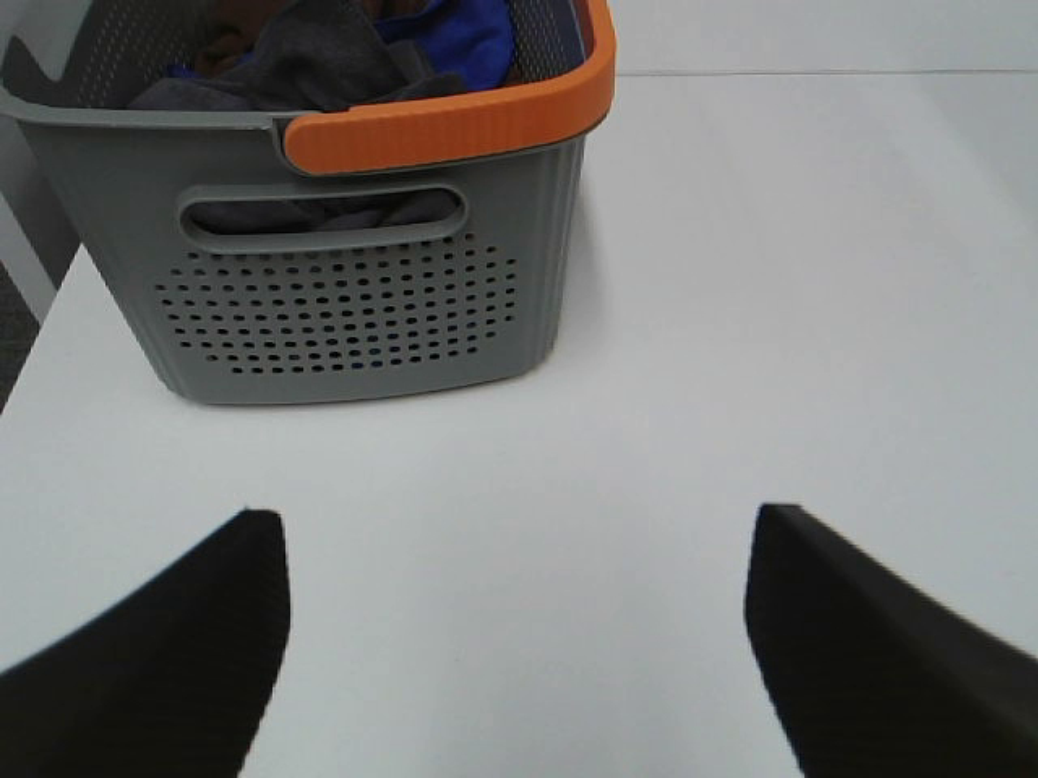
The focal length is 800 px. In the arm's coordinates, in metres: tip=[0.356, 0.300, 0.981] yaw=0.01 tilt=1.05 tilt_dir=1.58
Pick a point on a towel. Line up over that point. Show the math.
Towel: at (326, 67)
Where the gripper would land: below the image
Gap right in the image ≈ -0.104 m
Gap up in the image ≈ 0.373 m
Image right, in the arm's axes = (cos(yaw), sin(yaw)) = (cos(0.01), sin(0.01)) = (1.000, 0.010)
Image up, in the arm's axes = (-sin(yaw), cos(yaw)) = (-0.010, 1.000)
Move = gap right * image right + gap up * image up = -0.104 * (1.000, 0.010) + 0.373 * (-0.010, 1.000) = (-0.108, 0.372) m
Target = tip + move = (0.356, 0.300) + (-0.108, 0.372) = (0.248, 0.672) m
Distance to move = sqrt((-0.108)^2 + 0.372^2) = 0.387 m
Lined up already (within 0.02 m)? 0.387 >= 0.02, so no
